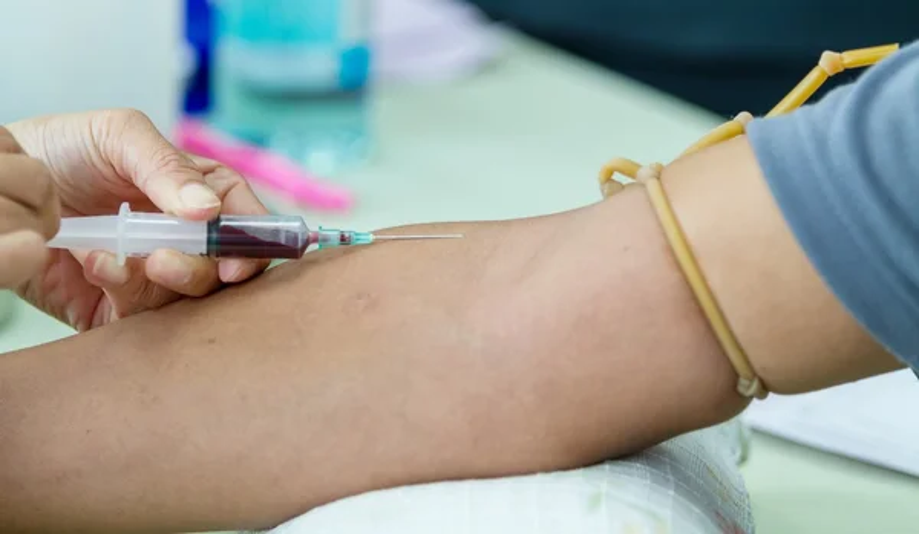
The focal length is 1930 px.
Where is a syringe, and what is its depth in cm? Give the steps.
Pixel: (207, 234)
Edge pixels: (57, 234), (455, 237)
Size in pixels = √((455 - 57)² + (237 - 234)²) = 398 px
True size ≈ 13.3 cm
Depth = focal length · true size / size in pixels = 1930 · 13.3 / 398 = 64.5 cm
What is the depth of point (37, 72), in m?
0.913
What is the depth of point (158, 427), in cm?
63.2
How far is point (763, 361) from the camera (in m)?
0.582
